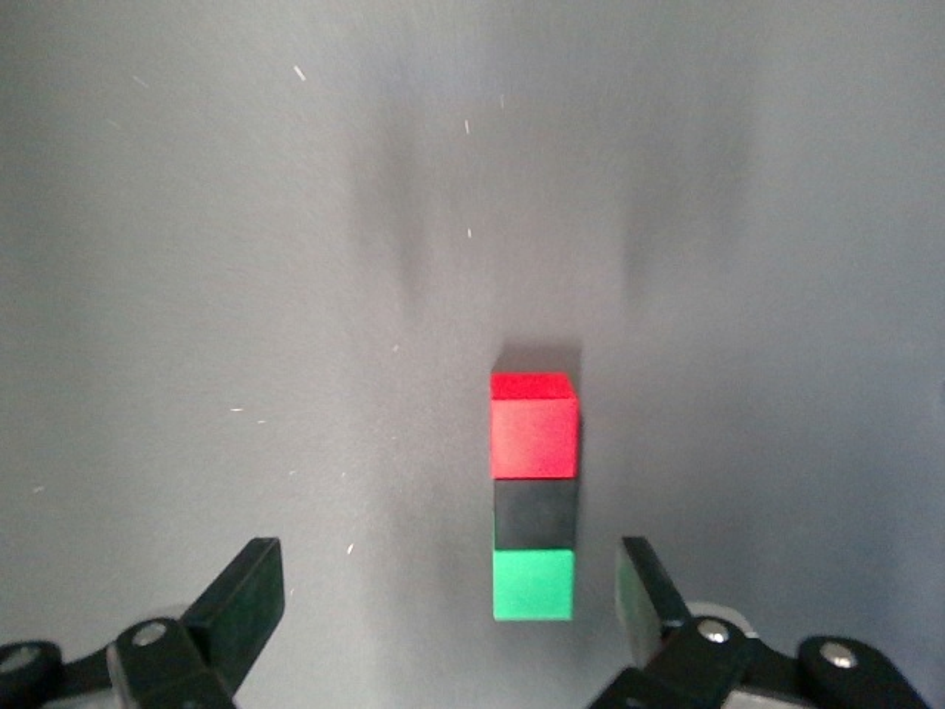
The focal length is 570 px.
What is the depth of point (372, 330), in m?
0.253
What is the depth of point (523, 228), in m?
0.243
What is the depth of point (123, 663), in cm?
9.7
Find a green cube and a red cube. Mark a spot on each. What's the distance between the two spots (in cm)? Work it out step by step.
Green cube: at (533, 579), depth ≈ 24.1 cm
Red cube: at (536, 402), depth ≈ 22.6 cm
Difference across the image ≈ 7.6 cm
Depth difference = 24.1 − 22.6 = 1.5 cm
Distance = √(difference across the image² + depth difference²) = √(7.6² + 1.5²) = 7.7 cm
